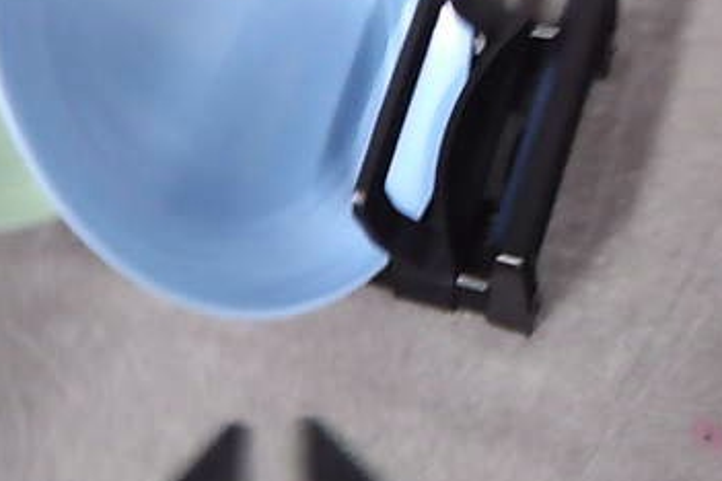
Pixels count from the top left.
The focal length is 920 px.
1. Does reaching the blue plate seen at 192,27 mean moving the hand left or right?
For the blue plate seen at 192,27, it's left.
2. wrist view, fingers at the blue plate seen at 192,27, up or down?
Go up to aim at the blue plate seen at 192,27.
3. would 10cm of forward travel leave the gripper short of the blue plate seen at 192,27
Yes
